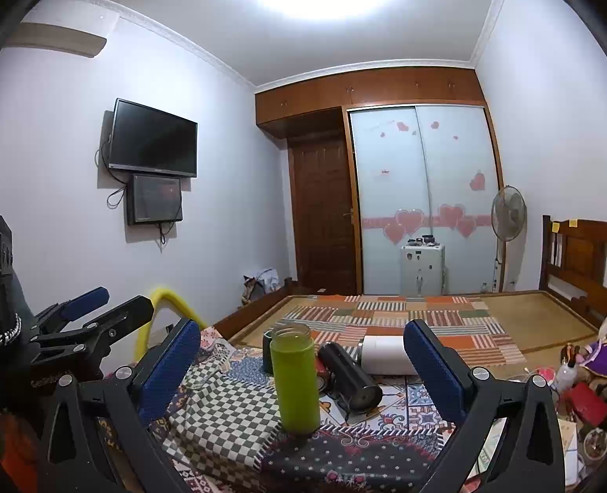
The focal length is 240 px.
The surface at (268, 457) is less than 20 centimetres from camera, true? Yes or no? No.
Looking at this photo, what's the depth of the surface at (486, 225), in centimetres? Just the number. 182.6
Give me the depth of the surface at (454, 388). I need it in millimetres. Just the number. 64
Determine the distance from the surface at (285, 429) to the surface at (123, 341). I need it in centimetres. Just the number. 123.4
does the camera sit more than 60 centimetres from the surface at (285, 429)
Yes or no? No.
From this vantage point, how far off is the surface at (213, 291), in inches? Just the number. 72.3
